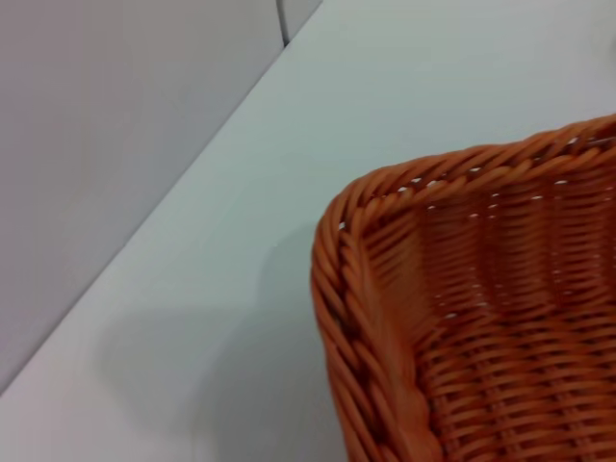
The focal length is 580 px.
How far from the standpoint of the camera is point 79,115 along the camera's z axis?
22.5cm

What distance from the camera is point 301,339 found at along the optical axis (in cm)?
26.8

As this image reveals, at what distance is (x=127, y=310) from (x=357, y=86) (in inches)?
6.64

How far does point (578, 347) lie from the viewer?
0.246 metres

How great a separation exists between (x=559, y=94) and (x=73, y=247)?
0.251 metres

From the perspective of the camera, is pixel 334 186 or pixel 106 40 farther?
pixel 334 186

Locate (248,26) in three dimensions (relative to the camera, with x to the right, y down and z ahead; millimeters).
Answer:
(-26, -103, 292)

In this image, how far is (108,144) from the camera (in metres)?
0.248

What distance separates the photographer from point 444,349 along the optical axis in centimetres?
25.1

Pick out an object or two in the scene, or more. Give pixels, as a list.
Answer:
- basket (339, 279)

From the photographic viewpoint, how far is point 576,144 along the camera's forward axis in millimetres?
213

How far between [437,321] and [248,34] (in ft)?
0.550

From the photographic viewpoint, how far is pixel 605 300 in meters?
0.251

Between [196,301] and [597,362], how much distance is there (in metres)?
0.177

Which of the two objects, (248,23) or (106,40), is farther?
(248,23)

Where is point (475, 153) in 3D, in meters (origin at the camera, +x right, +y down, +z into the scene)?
(0.062, -0.029, 0.210)

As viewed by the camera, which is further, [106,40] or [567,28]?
[567,28]

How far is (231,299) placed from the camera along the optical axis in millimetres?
280
